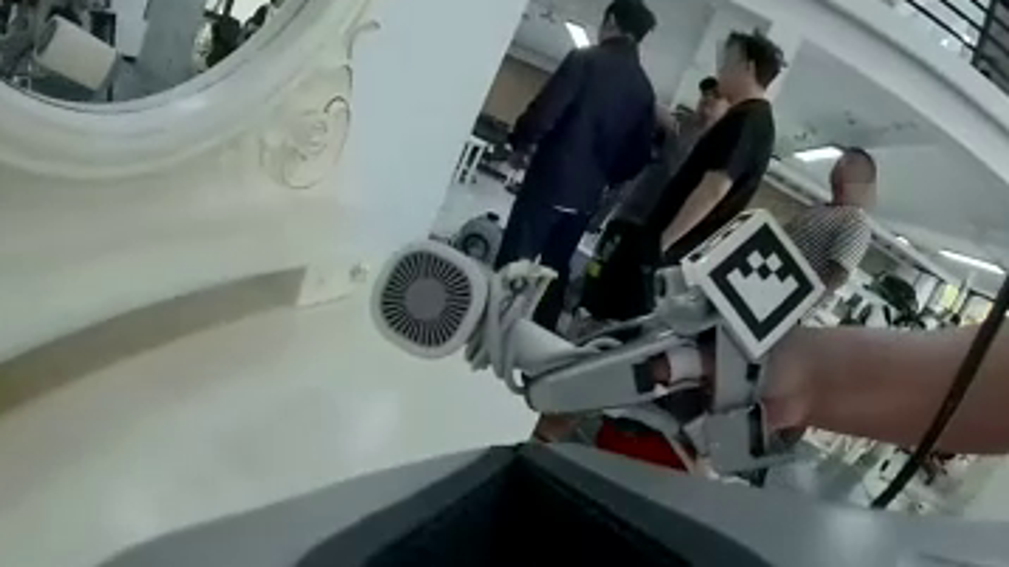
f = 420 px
Please work out how wide the dryer near <429, 297> is.
A) 7.0 centimetres
B) 23.1 centimetres
C) 42.2 centimetres
D) 12.7 centimetres
A
Estimate how far from the lens the dryer near <429, 297> is.
A) 106.1 centimetres
B) 53.4 centimetres
C) 26.9 centimetres
C
